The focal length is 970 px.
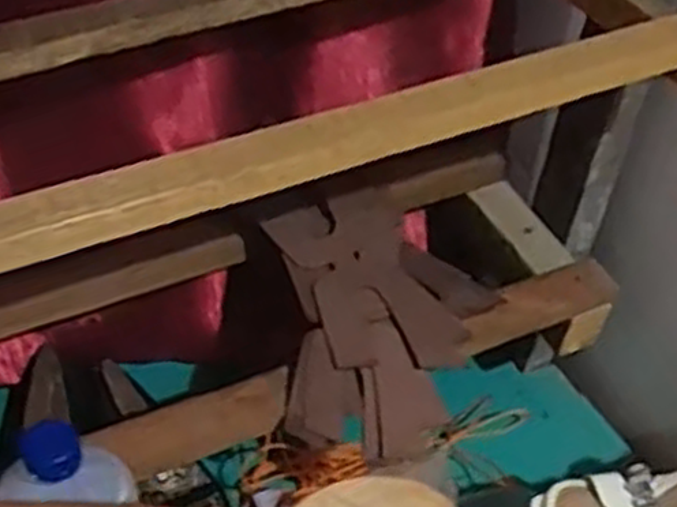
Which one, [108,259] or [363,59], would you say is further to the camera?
[363,59]

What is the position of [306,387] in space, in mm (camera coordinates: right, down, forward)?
(-23, 98, 699)

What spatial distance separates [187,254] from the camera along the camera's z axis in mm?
808

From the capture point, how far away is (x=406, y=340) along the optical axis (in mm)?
736

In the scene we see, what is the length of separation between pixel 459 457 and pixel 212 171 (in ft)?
1.665

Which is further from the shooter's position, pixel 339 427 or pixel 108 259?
pixel 108 259

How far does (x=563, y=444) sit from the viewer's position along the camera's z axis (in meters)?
0.921

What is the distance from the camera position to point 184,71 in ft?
2.530

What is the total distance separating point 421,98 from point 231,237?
306 millimetres

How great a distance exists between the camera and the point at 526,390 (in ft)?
3.201

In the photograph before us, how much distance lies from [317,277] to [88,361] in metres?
0.312

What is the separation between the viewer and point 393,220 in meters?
0.774

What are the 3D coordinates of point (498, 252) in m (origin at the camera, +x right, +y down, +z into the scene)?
(0.146, 0.000, 0.886)

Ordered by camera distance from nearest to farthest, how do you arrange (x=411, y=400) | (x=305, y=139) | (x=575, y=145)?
(x=305, y=139) < (x=411, y=400) < (x=575, y=145)

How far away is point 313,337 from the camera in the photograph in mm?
715

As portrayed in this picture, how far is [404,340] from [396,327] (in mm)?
11

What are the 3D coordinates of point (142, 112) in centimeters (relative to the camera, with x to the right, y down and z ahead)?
(-16.1, -11.6, 79.6)

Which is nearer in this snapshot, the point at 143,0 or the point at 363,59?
the point at 143,0

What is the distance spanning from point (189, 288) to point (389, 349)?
0.236m

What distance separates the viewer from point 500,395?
0.977 metres

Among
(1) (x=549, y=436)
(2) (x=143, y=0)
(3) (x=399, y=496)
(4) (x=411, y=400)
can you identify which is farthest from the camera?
(1) (x=549, y=436)

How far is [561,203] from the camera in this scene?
0.859 meters

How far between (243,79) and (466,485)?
0.424 metres
